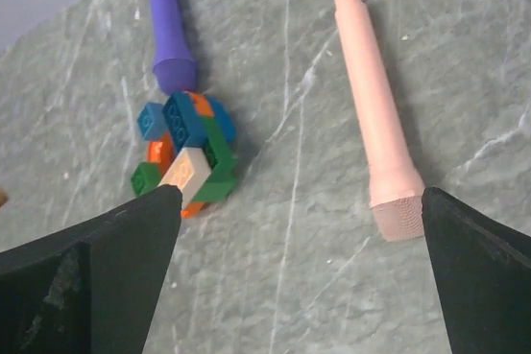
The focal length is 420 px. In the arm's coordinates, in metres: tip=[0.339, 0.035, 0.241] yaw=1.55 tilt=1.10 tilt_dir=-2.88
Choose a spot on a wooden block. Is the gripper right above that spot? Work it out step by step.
Wooden block: at (186, 175)
Going straight down, the gripper lands at: (444, 199)
Error right in the image ≈ -0.223 m
Error up in the image ≈ 0.025 m
Image right, in the arm's axes = (cos(yaw), sin(yaw)) = (cos(1.55), sin(1.55)) = (0.021, 1.000)
Image up, in the arm's axes = (-sin(yaw), cos(yaw)) = (-1.000, 0.021)
Move = error right * image right + error up * image up = -0.223 * (0.021, 1.000) + 0.025 * (-1.000, 0.021) = (-0.030, -0.222) m
Goal = tip + move = (0.339, 0.035) + (-0.030, -0.222) = (0.309, -0.187) m
Distance to move = sqrt((-0.030)^2 + (-0.222)^2) = 0.224 m
Lined up (within 0.02 m)? 0.224 >= 0.02, so no
